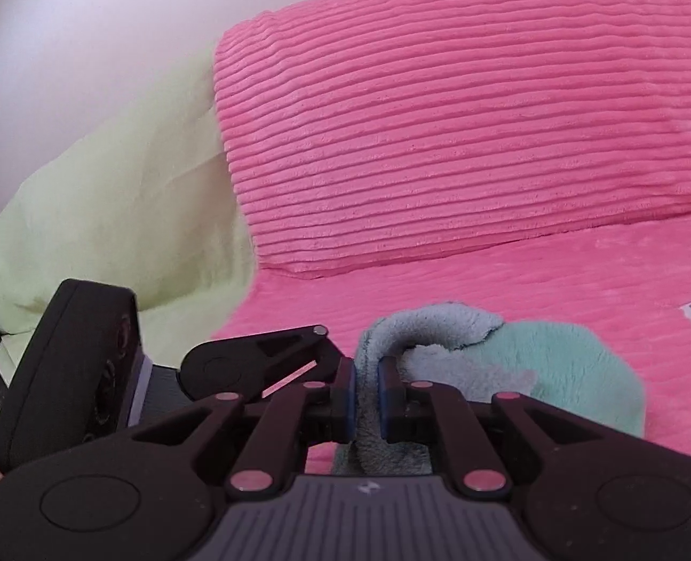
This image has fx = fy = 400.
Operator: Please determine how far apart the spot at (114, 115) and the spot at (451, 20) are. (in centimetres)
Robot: 65.6 cm
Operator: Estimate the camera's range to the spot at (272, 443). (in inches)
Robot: 2.7 in
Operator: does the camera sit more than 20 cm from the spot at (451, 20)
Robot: yep
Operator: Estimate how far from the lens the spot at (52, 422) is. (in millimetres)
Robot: 94 mm
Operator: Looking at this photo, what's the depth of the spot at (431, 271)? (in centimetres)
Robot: 46.9 cm
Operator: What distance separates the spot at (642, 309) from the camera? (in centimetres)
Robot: 26.1 cm
